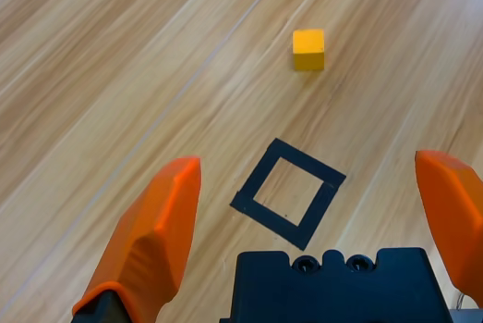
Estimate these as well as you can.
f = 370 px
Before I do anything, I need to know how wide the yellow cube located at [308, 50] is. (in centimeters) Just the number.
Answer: 4.1
